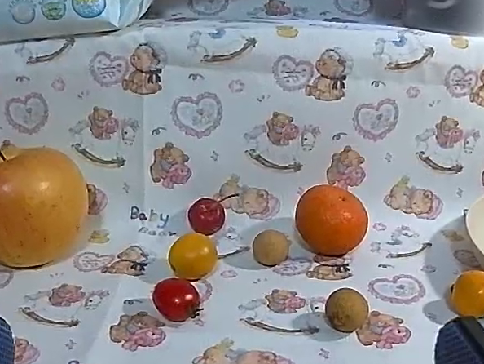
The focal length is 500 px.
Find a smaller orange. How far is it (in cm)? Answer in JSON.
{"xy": [329, 214], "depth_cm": 31.7}
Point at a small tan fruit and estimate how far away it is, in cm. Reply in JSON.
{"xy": [347, 310], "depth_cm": 24.8}
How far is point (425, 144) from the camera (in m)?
0.36
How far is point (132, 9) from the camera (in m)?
0.35
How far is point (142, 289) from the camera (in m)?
0.30
